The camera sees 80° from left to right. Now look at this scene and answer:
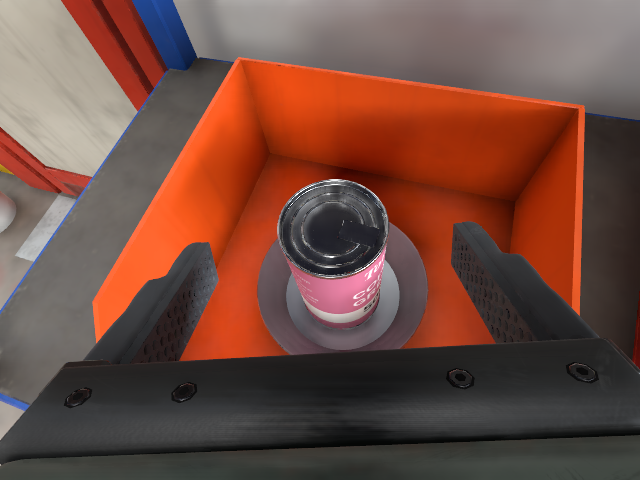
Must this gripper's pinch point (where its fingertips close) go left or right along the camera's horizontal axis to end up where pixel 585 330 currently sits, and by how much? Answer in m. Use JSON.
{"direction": "right", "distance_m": 0.060}

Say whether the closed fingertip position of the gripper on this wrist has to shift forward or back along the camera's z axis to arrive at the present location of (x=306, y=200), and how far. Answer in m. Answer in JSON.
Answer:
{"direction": "forward", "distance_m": 0.091}

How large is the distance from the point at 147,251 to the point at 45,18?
2.400 ft

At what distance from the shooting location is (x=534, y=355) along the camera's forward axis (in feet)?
0.231

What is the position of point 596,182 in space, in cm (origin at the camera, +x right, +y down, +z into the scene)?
(28.6, -6.0, 39.2)

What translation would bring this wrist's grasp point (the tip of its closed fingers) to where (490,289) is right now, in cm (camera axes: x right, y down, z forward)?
(5.0, 1.0, -4.4)

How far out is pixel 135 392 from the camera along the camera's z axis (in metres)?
0.072

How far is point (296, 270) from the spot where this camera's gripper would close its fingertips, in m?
0.080

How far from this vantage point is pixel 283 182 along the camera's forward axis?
0.424 metres

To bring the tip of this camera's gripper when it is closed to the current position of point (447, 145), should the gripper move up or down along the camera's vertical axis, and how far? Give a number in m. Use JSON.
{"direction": "up", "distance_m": 0.092}

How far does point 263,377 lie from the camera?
72mm

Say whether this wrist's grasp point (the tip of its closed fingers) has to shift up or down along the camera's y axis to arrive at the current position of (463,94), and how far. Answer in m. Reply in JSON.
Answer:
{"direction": "up", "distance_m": 0.119}

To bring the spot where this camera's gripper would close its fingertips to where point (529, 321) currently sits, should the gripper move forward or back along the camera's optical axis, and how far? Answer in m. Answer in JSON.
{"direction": "back", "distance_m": 0.066}

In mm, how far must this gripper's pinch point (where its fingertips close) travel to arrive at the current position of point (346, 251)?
72

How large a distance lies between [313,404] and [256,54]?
2.245 ft

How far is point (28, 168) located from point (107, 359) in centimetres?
172.6

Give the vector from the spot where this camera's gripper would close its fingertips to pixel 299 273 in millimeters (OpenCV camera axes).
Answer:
(-18, 16, 77)

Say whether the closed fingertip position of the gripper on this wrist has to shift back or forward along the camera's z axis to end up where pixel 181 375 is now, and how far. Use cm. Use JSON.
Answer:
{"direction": "back", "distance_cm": 8.9}

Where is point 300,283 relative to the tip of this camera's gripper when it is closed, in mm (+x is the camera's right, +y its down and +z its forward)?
(-18, 25, 100)

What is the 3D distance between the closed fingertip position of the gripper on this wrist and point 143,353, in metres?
0.084
